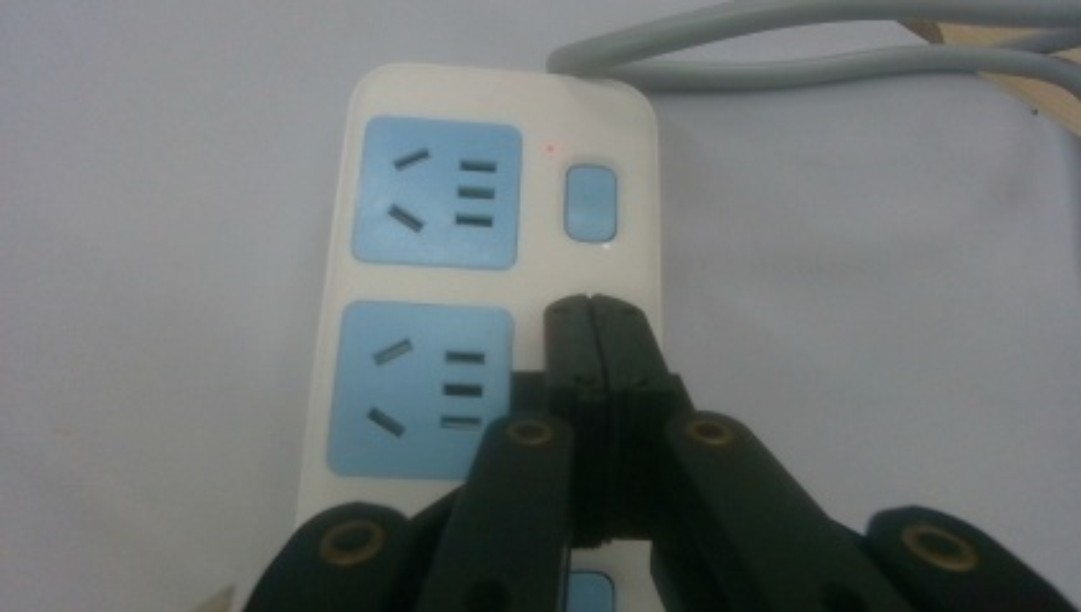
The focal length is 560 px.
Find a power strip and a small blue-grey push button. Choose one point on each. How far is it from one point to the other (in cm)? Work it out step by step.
Power strip: pixel (498, 210), depth ≈ 11.9 cm
Small blue-grey push button: pixel (590, 218), depth ≈ 12.1 cm
Difference across the image ≈ 2.0 cm
Depth difference = 12.1 - 11.9 = 0.2 cm
Distance = √(difference across the image² + depth difference²) = √(2.0² + 0.2²) = 2.0 cm
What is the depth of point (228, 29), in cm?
15.6
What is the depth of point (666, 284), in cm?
15.0
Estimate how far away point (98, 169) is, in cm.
14.4
